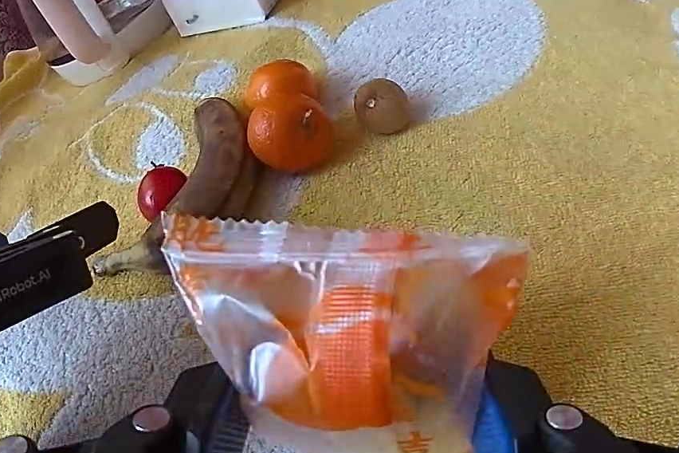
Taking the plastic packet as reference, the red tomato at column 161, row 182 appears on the left side in the photo.
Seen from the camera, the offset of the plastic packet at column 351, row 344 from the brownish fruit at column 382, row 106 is 14 mm to the left, 70 mm down and 140 mm back.
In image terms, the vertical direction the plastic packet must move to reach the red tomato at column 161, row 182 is up.
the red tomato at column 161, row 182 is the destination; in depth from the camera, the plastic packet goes farther
